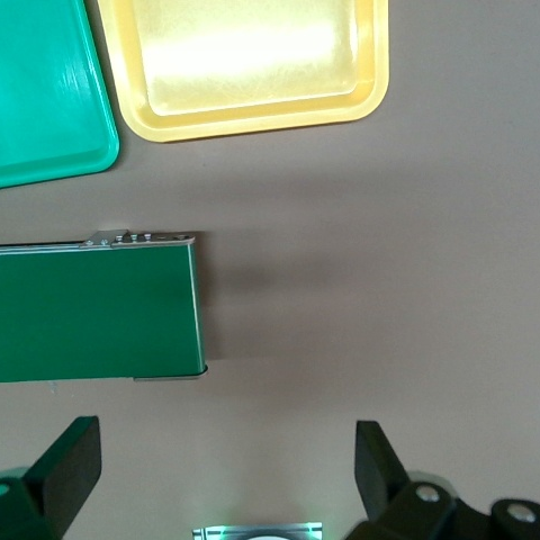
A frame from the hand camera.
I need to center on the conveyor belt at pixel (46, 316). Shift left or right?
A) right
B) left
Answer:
B)
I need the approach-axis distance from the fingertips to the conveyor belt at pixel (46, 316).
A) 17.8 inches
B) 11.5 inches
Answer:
B)
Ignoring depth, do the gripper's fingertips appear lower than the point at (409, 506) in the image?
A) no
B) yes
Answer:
A)
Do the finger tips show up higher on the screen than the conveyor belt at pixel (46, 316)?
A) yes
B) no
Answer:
B)
